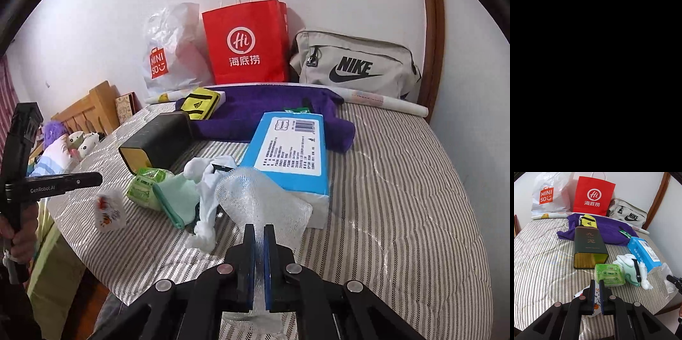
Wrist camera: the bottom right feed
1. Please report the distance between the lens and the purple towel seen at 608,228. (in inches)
15.9
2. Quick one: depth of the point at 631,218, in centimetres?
50.6
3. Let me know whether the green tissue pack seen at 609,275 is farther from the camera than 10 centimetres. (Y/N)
Y
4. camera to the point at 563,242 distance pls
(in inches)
10.2
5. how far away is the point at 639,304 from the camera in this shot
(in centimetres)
5.8
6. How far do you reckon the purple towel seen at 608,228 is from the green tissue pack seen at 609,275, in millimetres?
293
